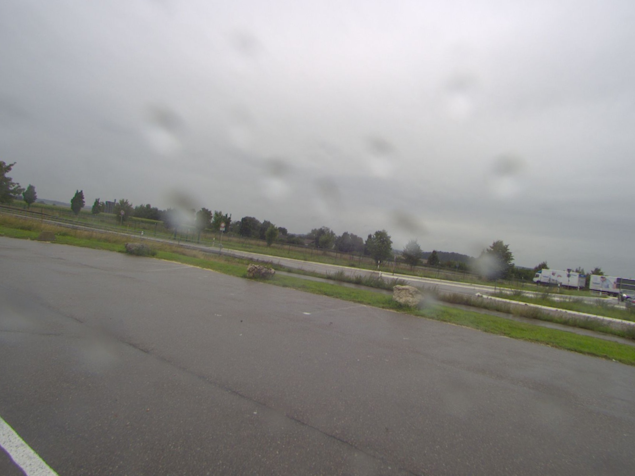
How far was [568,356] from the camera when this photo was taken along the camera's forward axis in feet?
23.0

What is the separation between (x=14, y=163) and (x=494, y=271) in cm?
7187

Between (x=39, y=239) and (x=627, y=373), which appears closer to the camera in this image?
(x=627, y=373)

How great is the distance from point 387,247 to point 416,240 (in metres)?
31.9

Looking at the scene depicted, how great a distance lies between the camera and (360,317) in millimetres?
8585

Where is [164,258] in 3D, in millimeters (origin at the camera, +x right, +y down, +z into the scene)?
(-6377, 812, 16821)

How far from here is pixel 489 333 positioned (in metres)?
8.39

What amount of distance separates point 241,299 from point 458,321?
17.4 ft

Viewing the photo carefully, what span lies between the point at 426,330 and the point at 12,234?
19.4m

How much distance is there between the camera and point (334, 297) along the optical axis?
11311mm

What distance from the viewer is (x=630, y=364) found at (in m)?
6.99

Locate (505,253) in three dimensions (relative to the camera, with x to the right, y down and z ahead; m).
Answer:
(24.86, 1.97, 50.45)

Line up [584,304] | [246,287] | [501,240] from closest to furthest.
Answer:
[246,287] → [584,304] → [501,240]

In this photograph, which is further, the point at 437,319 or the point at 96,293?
the point at 437,319

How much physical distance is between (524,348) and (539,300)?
24.9 meters

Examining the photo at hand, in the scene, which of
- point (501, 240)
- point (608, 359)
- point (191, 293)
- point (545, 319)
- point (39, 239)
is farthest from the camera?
point (501, 240)

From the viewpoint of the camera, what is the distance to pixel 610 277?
6641 cm

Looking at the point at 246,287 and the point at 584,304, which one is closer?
the point at 246,287

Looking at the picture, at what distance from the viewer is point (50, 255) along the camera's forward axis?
13610 mm

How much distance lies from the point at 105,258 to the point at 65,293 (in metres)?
7.40

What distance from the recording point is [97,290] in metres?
8.34

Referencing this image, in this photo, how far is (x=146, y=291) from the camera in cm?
869

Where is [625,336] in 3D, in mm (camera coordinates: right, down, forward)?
(14154, 4360, 17068)
